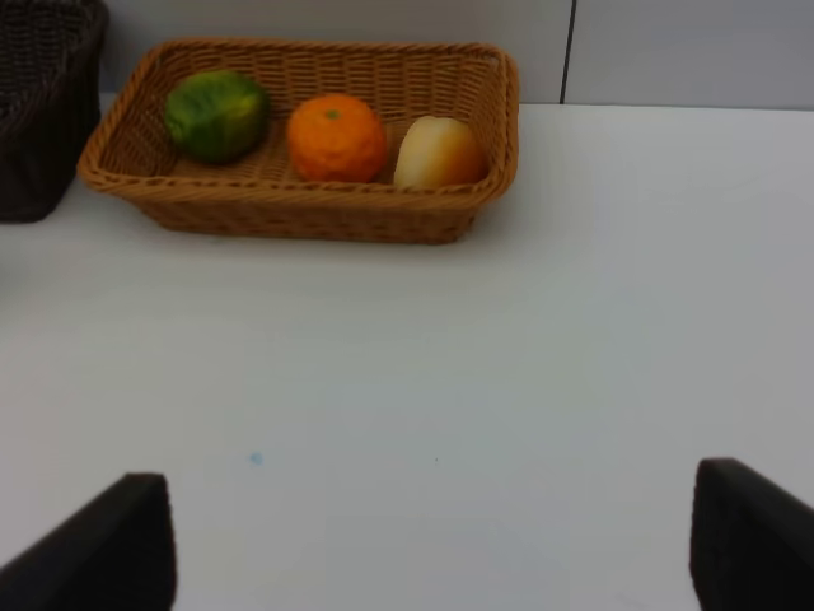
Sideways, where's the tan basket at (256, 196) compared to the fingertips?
Left by 3.9 in

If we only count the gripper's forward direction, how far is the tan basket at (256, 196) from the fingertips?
15.2 in

